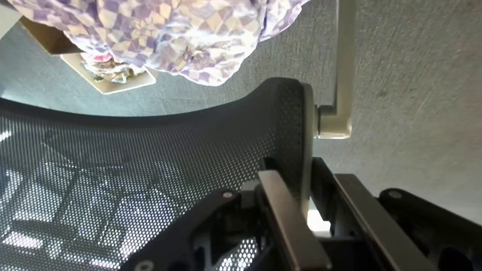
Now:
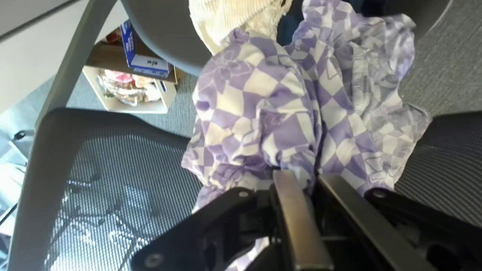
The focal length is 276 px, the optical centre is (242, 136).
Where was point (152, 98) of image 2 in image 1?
[138, 71]
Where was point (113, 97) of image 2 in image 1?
[103, 79]
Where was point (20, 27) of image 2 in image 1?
out of view
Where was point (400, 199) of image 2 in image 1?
on the gripper
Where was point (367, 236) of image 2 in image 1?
on the gripper
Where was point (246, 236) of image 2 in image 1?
on the gripper
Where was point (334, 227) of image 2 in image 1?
on the gripper
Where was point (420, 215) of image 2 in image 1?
on the gripper
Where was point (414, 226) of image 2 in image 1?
on the gripper
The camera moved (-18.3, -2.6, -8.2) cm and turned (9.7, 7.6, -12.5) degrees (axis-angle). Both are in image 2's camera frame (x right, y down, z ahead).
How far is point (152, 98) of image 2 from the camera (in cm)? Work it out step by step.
Match in image 1: (138, 71)
Lens distortion: small
With the camera's turn undone = (138, 71) rotated by (-9.7, -7.6, 12.5) degrees = (111, 91)
Shift in x = 111 - 152 = -41 px
Pixels from centre = 111 - 242 = -131 px
Depth = (focal length × move right - pixels from centre × move ahead) / shift = (276 × (-18.3) - (-131) × (-8.2)) / (-41) = (-5050.8 - 1074.2) / (-41) = -6125 / (-41) = 149.4 cm
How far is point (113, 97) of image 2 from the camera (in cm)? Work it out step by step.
Match in image 1: (103, 79)
Lens distortion: small
With the camera's turn undone = (103, 79) rotated by (-9.7, -7.6, 12.5) degrees = (71, 90)
Shift in x = 71 - 113 = -42 px
Pixels from centre = 71 - 242 = -171 px
Depth = (focal length × move right - pixels from centre × move ahead) / shift = (276 × (-18.3) - (-171) × (-8.2)) / (-42) = (-5050.8 - 1402.2) / (-42) = -6453 / (-42) = 153.6 cm
